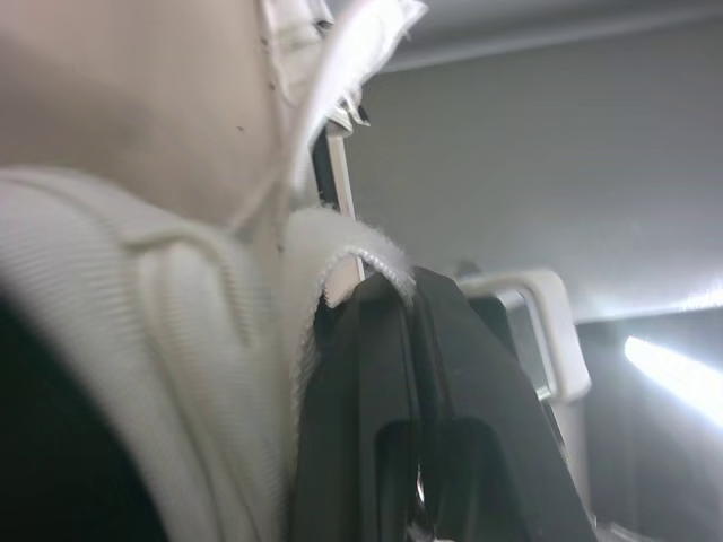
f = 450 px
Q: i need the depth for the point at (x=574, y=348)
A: Approximately 15.3 cm.
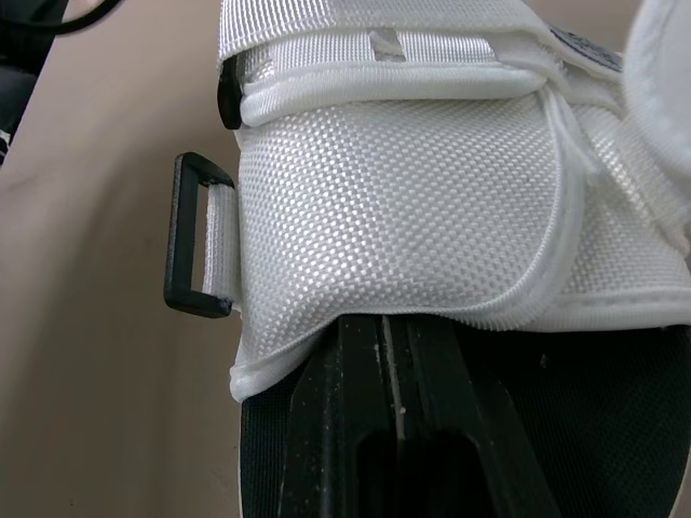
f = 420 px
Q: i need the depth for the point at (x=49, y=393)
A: Approximately 13.5 cm.
